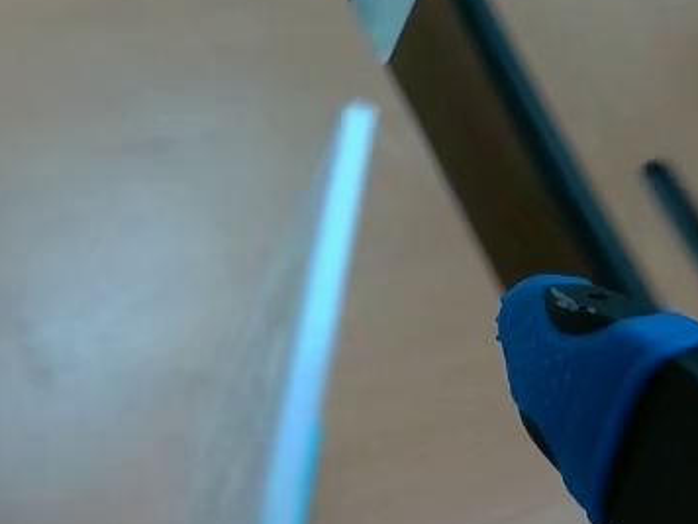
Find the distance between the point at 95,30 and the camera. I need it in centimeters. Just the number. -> 36.7
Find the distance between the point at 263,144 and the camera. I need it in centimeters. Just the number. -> 36.1
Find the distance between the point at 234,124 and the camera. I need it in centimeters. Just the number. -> 36.3
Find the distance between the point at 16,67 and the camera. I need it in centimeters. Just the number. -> 34.0
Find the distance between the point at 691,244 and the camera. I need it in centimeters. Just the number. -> 41.7
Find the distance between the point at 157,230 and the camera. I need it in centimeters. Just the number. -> 31.9
